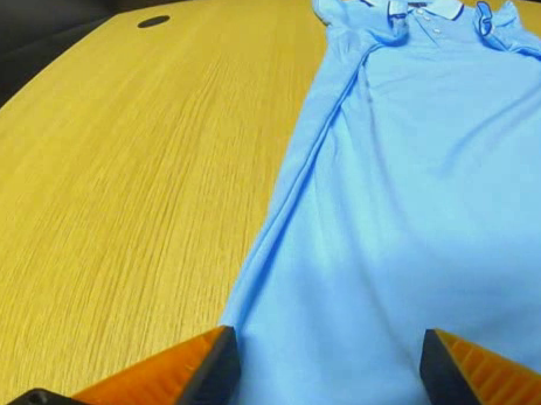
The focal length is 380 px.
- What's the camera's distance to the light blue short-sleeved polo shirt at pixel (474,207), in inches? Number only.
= 7.3
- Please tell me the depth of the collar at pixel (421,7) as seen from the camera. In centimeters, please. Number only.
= 42.5
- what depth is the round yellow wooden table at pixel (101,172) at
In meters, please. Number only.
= 0.257
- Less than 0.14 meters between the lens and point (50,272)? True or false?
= False.
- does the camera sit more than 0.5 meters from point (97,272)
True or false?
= False.
